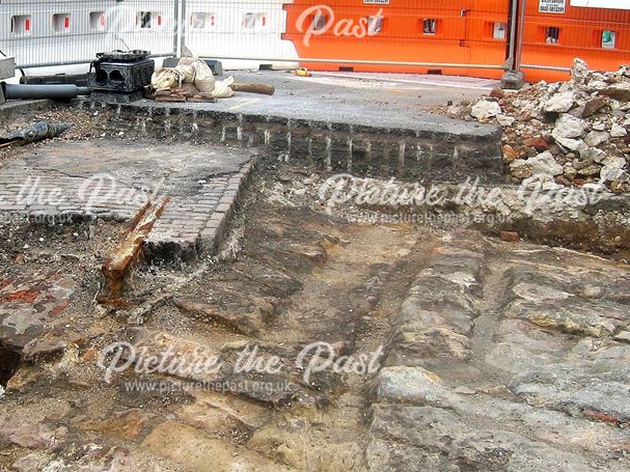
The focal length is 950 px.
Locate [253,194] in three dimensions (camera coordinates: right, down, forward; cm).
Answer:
(-54, -37, 836)

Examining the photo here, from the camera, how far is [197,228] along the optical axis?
657cm

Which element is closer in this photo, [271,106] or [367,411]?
[367,411]

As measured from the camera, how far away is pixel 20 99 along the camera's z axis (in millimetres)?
9997

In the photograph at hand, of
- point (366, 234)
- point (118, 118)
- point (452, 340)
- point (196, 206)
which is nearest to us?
point (452, 340)

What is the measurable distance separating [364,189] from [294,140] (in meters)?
0.95

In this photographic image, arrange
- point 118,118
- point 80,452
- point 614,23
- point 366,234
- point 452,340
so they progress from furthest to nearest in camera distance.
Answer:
point 614,23
point 118,118
point 366,234
point 452,340
point 80,452

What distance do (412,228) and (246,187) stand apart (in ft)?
5.26

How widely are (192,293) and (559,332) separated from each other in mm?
2398

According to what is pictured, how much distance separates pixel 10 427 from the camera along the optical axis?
188 inches

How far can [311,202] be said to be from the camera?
349 inches

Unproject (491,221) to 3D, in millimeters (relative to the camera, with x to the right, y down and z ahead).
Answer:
(1618, -137, 8907)

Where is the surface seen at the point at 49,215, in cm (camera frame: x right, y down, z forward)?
(-194, -15, 684)

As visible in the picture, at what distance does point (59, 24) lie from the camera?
1158 cm

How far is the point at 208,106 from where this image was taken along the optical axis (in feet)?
32.8

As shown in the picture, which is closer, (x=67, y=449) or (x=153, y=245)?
(x=67, y=449)

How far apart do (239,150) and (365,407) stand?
4295mm

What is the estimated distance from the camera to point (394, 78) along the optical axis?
13236 millimetres

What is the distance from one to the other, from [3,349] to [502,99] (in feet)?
22.3

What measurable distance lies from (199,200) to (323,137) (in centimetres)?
256

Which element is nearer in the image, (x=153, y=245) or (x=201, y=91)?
(x=153, y=245)

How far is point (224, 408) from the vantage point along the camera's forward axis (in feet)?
16.4

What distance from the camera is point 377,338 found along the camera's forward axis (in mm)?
6084
